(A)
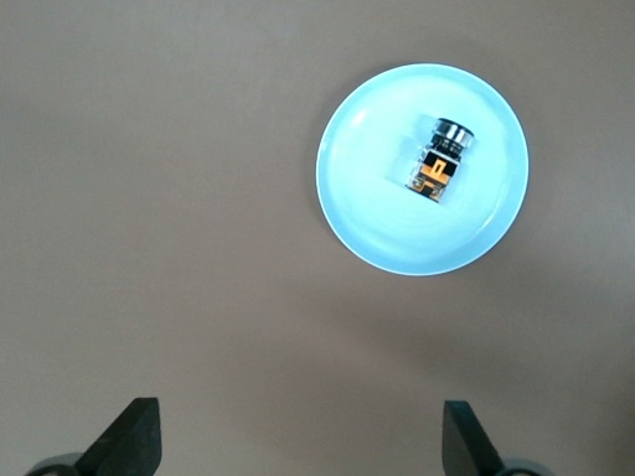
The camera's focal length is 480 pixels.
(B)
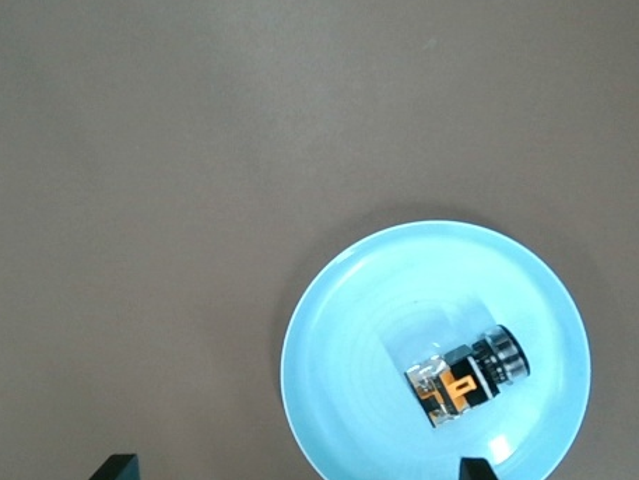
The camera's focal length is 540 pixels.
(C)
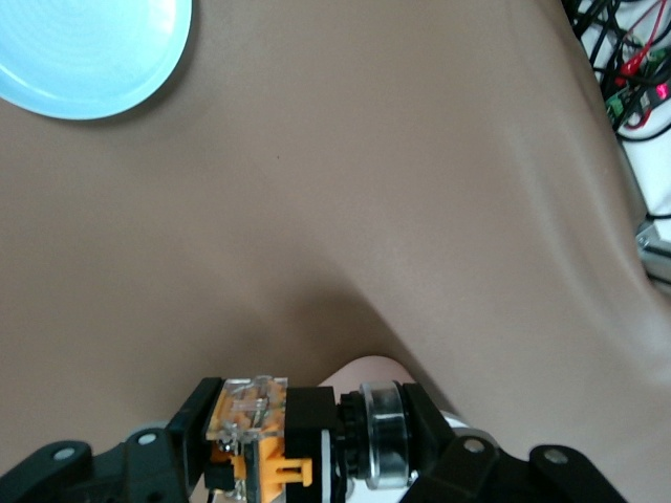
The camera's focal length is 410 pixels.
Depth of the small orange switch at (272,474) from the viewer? Approximately 124 millimeters.
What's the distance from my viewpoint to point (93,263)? Approximately 363 millimeters.
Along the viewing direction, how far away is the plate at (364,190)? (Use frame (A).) Approximately 443 millimeters.
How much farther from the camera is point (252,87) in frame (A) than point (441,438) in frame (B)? 103 millimeters.
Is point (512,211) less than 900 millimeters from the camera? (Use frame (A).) Yes.
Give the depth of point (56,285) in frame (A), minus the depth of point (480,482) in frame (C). 393 millimeters.
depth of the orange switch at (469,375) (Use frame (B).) Approximately 302 millimeters.
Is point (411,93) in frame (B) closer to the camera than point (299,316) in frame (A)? Yes.
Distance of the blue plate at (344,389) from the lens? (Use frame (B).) Approximately 336 millimeters.
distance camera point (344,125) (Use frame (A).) Approximately 429 millimeters.
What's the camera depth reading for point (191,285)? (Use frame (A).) Approximately 479 millimeters.
